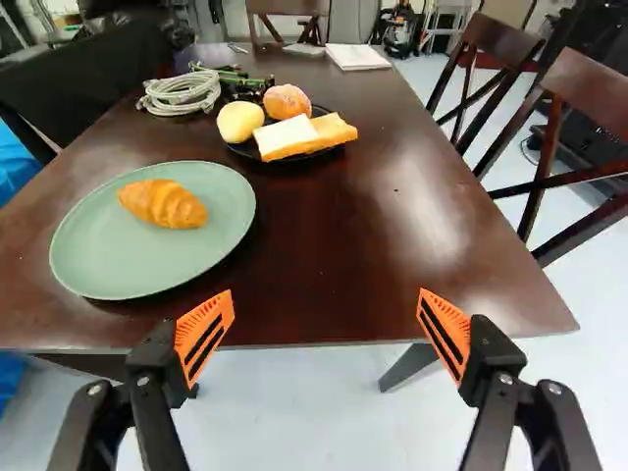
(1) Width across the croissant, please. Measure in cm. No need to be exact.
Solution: 7 cm
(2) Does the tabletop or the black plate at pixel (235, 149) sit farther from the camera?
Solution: the black plate
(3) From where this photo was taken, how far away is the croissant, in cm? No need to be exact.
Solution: 30 cm
